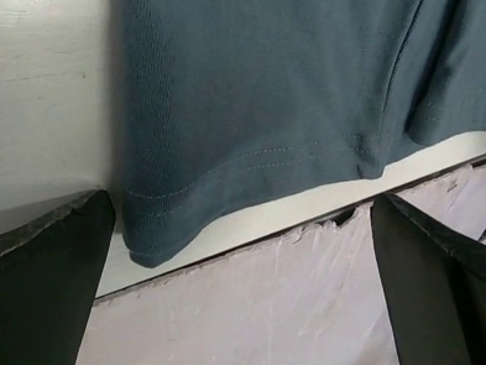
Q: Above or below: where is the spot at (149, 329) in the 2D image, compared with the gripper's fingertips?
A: The spot at (149, 329) appears below the gripper's fingertips in the 2D image.
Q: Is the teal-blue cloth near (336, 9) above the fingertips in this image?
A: Yes.
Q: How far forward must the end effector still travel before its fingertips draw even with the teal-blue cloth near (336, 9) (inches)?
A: Estimated 2.3 in.
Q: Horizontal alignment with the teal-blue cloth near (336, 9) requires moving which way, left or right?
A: From what I can see, right.
